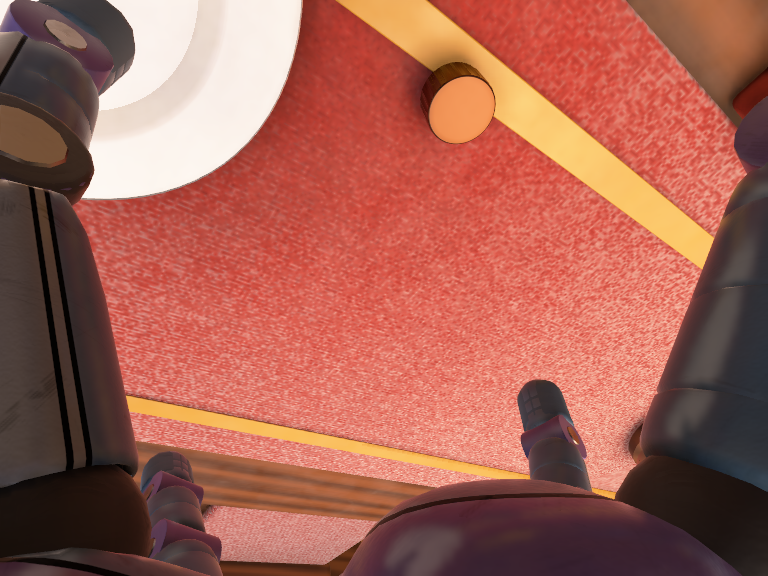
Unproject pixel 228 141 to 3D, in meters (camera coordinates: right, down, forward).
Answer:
(-0.094, -0.089, 0.267)

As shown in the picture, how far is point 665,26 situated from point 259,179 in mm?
284

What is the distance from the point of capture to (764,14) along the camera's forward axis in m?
0.29

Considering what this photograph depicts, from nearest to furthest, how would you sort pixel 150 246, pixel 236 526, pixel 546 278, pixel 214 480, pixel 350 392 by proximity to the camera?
pixel 150 246
pixel 546 278
pixel 350 392
pixel 214 480
pixel 236 526

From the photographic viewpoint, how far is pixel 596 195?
1.179 ft

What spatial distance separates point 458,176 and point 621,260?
19.7 cm

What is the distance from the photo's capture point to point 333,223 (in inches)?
13.51

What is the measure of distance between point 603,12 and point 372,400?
420mm

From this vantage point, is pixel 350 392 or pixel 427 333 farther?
pixel 350 392

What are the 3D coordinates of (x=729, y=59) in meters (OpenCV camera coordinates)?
(0.238, -0.158, 0.305)

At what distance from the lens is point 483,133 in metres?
0.31

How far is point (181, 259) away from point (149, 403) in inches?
8.04

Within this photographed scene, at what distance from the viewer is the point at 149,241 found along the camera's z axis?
0.33 m

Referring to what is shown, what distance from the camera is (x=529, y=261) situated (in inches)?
15.76

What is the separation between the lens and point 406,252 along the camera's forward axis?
37.3 centimetres

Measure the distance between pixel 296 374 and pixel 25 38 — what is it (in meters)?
0.41

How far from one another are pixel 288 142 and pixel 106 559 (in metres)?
0.28

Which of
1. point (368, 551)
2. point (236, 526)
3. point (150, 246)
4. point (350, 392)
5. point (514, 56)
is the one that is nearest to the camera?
point (368, 551)

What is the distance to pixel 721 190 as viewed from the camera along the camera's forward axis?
37.4 centimetres

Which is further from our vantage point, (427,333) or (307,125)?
(427,333)

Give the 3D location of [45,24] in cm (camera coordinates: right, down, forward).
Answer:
(-7.1, -5.6, 9.3)

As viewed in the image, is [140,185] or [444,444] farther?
[444,444]

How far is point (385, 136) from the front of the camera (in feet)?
0.98
